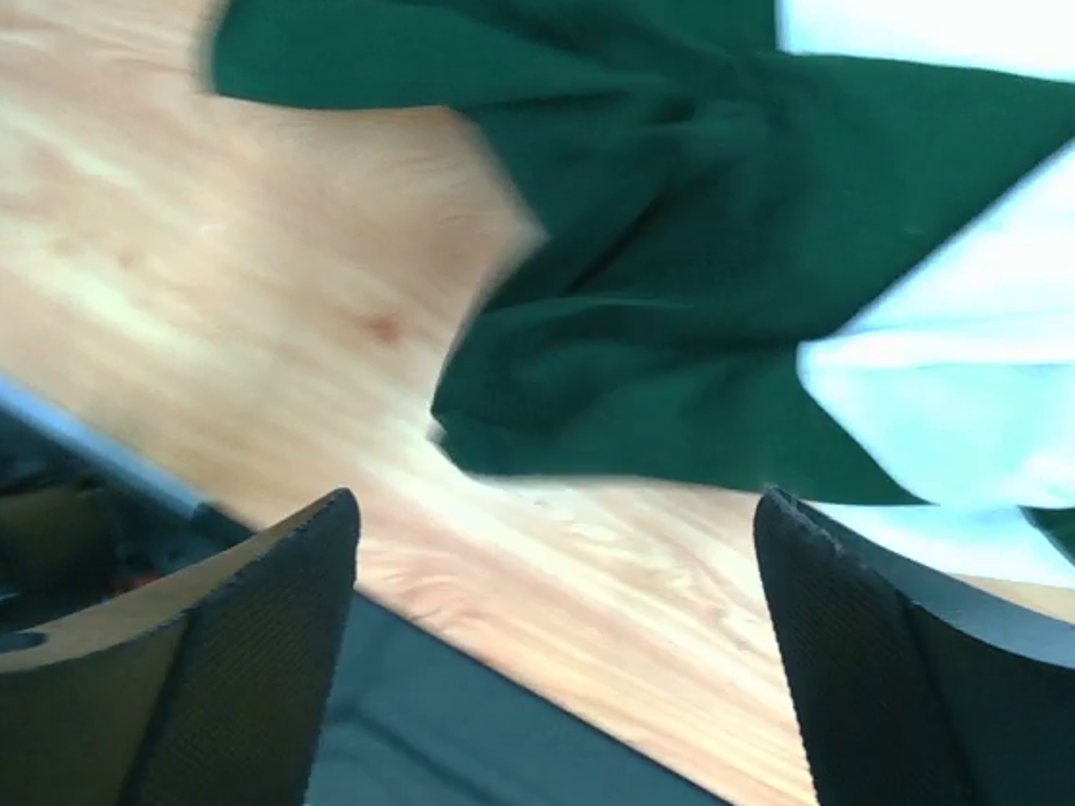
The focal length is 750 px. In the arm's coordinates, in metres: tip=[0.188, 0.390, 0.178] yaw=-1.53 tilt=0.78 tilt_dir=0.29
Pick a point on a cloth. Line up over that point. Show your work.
Cloth: at (736, 190)
Going straight down, the gripper lands at: (646, 430)
Error right in the picture ≈ 0.032 m
Error up in the picture ≈ 0.087 m
Picture right, in the arm's axes = (cos(yaw), sin(yaw)) = (cos(-1.53), sin(-1.53)) = (0.041, -0.999)
Picture up, in the arm's axes = (-sin(yaw), cos(yaw)) = (0.999, 0.041)
Move = error right * picture right + error up * picture up = 0.032 * (0.041, -0.999) + 0.087 * (0.999, 0.041) = (0.088, -0.028) m
Target = tip + move = (0.188, 0.390) + (0.088, -0.028) = (0.276, 0.362) m
Length of the move = sqrt(0.088^2 + (-0.028)^2) = 0.092 m
Lined up before moving (within 0.02 m)? 0.092 >= 0.02, so no
